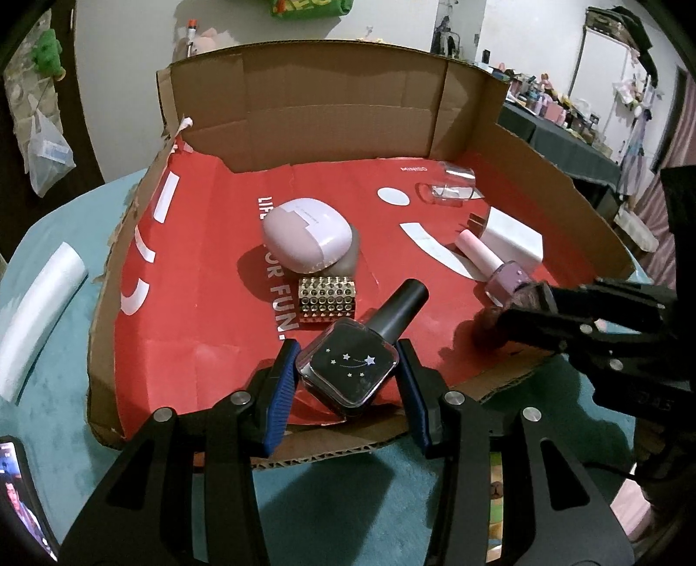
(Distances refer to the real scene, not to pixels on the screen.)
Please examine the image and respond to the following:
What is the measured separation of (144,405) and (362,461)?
0.348 feet

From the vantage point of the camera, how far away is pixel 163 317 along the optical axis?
12.0 cm

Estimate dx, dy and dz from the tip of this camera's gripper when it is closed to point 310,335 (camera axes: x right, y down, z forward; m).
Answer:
(-0.019, -0.003, 0.017)

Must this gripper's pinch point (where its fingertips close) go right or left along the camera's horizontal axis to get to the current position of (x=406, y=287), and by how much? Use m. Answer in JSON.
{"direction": "right", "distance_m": 0.032}

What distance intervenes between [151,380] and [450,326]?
0.17 metres

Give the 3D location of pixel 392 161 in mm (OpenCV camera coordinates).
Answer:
(55, -137, 292)

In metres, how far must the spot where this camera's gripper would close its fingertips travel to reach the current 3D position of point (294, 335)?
0.03

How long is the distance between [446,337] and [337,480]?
103 mm

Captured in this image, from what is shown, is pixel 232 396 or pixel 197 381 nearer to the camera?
pixel 232 396

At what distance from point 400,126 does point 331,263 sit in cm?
21.4

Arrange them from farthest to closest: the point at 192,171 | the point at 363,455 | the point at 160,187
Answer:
the point at 192,171, the point at 160,187, the point at 363,455

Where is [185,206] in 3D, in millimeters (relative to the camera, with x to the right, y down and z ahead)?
(-122, -55, 174)

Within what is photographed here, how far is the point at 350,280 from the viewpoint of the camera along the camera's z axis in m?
0.15

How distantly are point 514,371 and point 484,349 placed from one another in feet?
0.14

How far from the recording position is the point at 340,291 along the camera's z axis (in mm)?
143

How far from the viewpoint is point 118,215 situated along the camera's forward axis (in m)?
0.21

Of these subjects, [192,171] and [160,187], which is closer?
[160,187]

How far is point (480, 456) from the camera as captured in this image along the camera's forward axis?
5.1cm

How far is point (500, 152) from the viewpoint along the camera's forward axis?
0.26 metres

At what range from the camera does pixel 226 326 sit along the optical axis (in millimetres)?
141

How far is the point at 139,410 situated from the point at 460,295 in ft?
0.65

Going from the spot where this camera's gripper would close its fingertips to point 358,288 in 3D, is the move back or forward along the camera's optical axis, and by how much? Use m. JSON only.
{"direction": "forward", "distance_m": 0.040}

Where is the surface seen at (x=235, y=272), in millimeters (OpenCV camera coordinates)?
(-74, -4, 170)

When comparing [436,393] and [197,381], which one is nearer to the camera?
[436,393]

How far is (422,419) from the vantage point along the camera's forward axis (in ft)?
0.23

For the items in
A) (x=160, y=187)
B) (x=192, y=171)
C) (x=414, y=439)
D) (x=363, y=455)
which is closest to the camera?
(x=414, y=439)

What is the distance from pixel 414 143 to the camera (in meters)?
0.29
